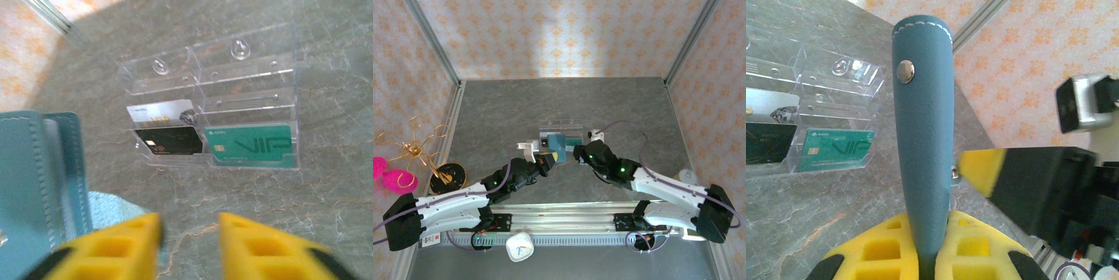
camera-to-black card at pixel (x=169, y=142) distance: 0.29 metres
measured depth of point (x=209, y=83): 0.25 metres
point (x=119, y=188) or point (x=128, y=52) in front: Point (x=119, y=188)
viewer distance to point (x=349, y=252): 0.19 metres
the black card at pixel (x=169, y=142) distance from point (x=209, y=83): 0.09 metres
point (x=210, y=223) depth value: 0.25 metres
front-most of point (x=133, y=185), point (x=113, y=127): Point (x=133, y=185)
